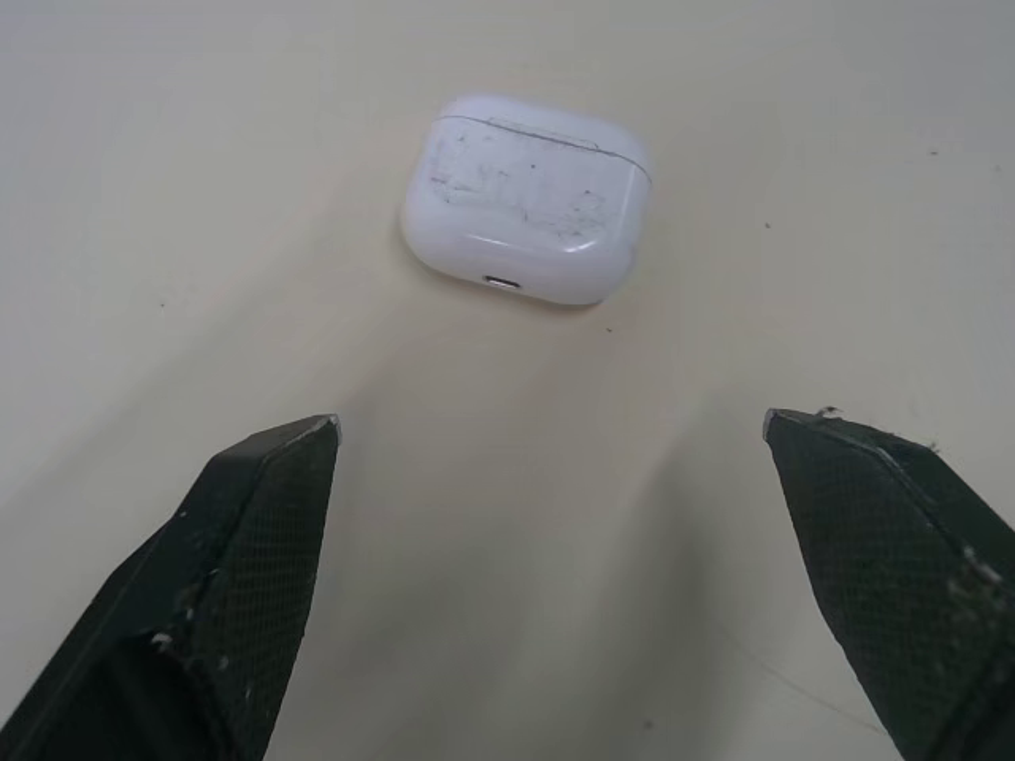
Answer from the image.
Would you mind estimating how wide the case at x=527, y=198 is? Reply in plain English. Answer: That'd be about 4.8 cm.
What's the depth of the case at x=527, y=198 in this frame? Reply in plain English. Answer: Approximately 12.7 cm.
